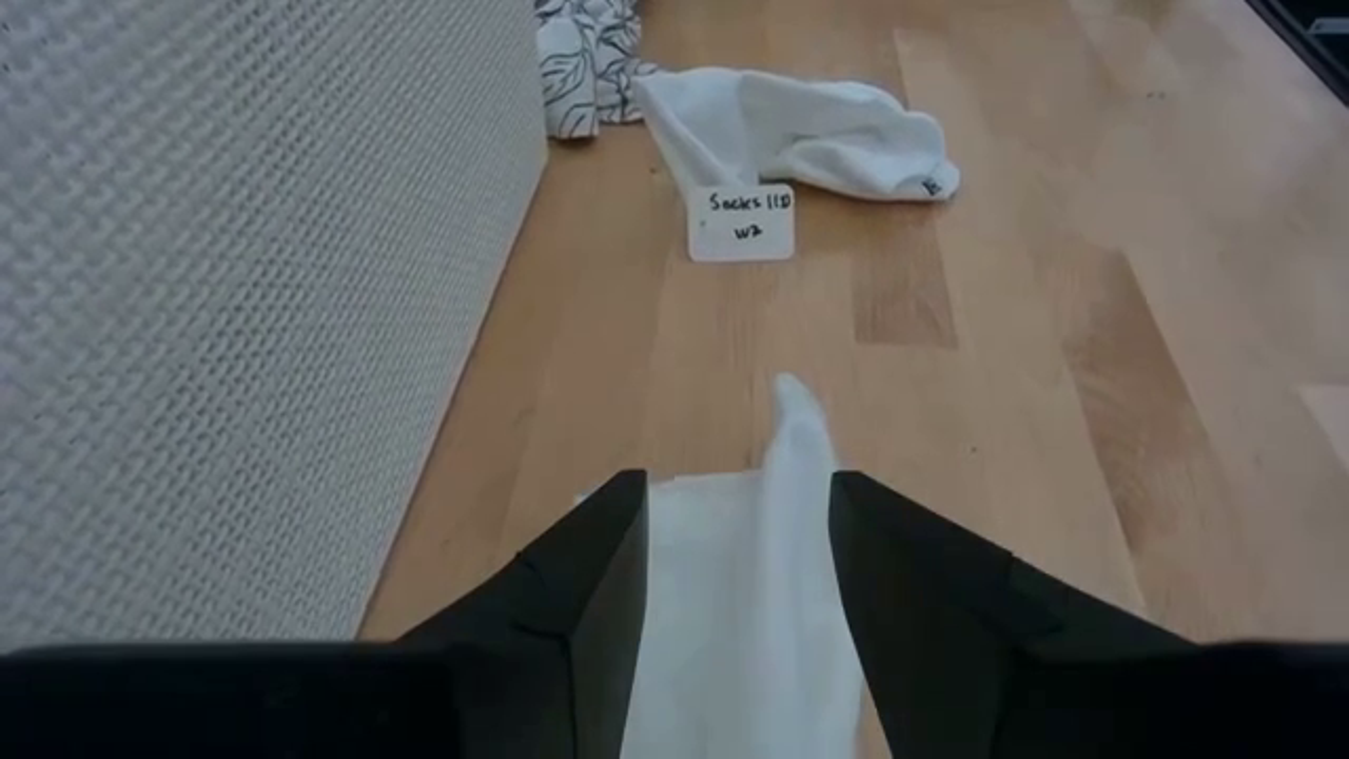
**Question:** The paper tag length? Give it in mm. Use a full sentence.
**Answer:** The real-world length of the paper tag comes to approximately 49 mm.

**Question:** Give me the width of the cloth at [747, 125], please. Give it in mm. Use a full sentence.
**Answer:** A gripper closing on the cloth at [747, 125] needs an opening of about 44 mm.

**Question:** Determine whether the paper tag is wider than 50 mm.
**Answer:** No

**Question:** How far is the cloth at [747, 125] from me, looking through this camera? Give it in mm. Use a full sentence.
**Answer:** The cloth at [747, 125] is at a depth of 322 mm.

